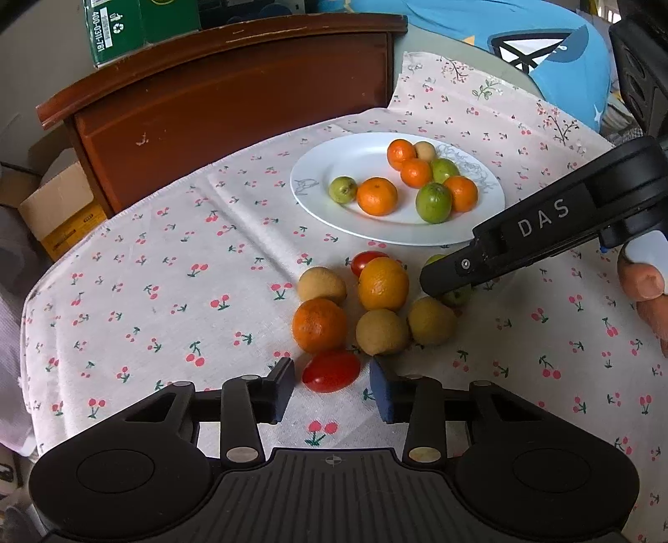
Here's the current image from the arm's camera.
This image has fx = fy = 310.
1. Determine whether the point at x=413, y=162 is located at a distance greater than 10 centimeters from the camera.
Yes.
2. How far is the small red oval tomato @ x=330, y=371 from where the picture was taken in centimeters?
15.1 centimeters.
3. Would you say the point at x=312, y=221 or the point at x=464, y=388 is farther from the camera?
The point at x=312, y=221.
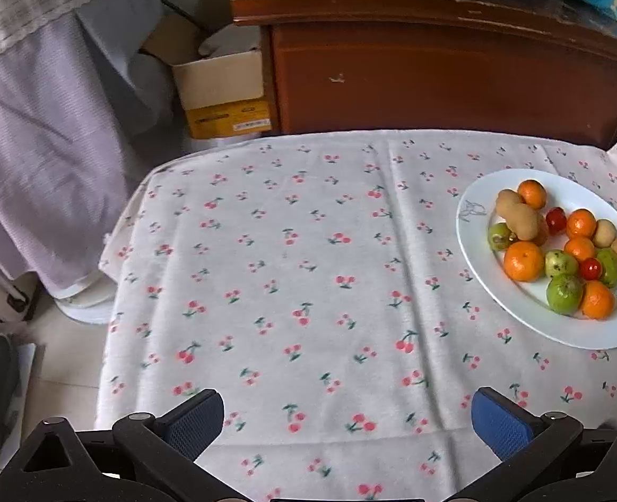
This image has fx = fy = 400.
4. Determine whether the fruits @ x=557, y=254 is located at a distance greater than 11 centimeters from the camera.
Yes.
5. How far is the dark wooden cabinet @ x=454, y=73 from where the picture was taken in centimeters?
36.4 centimeters.
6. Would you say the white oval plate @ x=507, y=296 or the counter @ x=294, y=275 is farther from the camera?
The counter.
